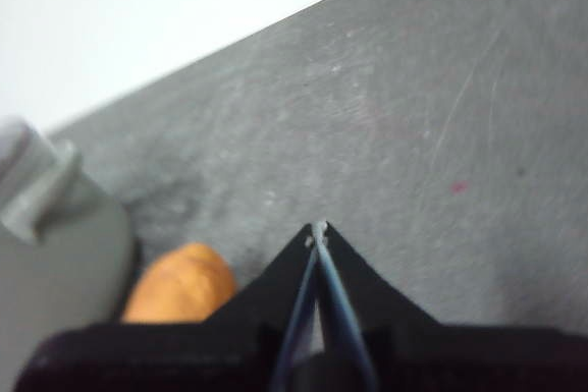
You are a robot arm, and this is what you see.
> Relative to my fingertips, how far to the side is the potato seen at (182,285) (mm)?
left 77
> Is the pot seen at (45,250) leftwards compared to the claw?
yes
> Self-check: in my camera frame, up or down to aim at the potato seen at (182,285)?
down
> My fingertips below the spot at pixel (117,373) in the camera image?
no
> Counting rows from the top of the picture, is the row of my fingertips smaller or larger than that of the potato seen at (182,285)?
smaller
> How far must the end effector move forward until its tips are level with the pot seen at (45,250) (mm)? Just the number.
141
